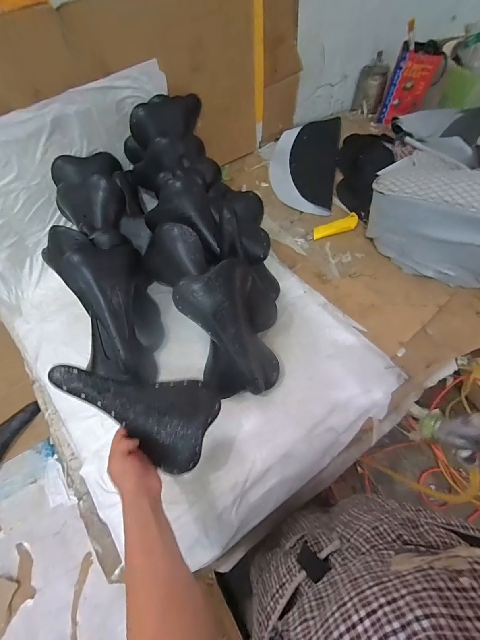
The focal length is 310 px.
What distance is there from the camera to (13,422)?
27.12 inches

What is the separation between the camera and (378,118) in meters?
1.056

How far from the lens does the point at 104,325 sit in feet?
1.983

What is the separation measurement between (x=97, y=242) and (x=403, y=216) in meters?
0.642

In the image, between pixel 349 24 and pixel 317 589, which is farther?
pixel 349 24

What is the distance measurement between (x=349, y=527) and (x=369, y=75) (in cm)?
125.2

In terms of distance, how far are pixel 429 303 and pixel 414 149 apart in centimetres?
42.0

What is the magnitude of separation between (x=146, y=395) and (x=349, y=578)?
342 mm

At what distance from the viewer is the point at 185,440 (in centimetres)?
50.3

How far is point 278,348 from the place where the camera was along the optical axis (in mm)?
667

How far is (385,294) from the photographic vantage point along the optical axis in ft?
2.298

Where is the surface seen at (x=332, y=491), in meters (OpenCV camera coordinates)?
(0.336, 0.624, 1.128)

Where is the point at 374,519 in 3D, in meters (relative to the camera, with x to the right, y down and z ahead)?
(0.179, 0.266, 0.414)

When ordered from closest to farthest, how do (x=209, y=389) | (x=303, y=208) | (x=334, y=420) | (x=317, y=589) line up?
(x=317, y=589)
(x=209, y=389)
(x=334, y=420)
(x=303, y=208)

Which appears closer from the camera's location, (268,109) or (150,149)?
(150,149)

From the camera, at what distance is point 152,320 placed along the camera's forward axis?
69.9 cm

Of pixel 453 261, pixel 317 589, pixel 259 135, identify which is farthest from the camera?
pixel 259 135

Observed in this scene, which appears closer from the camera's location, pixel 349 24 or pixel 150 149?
pixel 150 149

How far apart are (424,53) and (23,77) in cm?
104.1

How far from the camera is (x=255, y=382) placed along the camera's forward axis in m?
0.594

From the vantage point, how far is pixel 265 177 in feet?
2.997

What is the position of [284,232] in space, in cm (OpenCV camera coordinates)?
(11.9, -23.1, 82.0)

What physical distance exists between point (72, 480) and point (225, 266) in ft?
1.655
